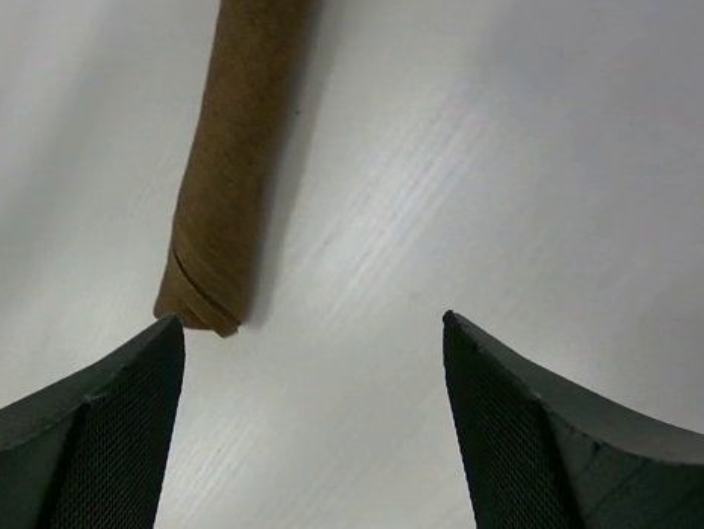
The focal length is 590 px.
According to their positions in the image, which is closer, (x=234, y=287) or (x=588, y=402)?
(x=588, y=402)

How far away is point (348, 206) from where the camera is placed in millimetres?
282

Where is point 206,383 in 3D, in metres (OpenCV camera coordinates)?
(-0.085, 0.068, 0.344)

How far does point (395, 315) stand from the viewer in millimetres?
281

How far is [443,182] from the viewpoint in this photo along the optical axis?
25.9cm

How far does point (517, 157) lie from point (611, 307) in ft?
0.225

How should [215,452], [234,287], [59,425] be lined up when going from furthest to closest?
[215,452] → [234,287] → [59,425]

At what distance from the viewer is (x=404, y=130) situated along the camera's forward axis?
0.263 m

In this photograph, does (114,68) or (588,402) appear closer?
(588,402)

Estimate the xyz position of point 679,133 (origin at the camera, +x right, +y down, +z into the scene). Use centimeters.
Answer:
(11.6, -4.7, 21.6)

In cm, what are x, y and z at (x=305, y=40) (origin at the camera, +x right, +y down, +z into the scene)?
(-2.2, -10.7, 27.7)

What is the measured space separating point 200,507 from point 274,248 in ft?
0.563

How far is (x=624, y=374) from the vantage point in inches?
9.43

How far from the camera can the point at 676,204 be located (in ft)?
0.724

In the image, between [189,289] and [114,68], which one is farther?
[114,68]

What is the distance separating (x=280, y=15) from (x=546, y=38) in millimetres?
116

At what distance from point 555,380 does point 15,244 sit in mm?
411

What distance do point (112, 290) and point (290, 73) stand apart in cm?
18.7

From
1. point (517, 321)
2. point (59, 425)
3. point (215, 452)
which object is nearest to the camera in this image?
point (59, 425)

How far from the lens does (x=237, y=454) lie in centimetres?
34.0

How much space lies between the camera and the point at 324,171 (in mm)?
285

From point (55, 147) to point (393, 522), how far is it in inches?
11.97

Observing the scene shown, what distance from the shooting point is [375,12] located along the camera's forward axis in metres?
0.260
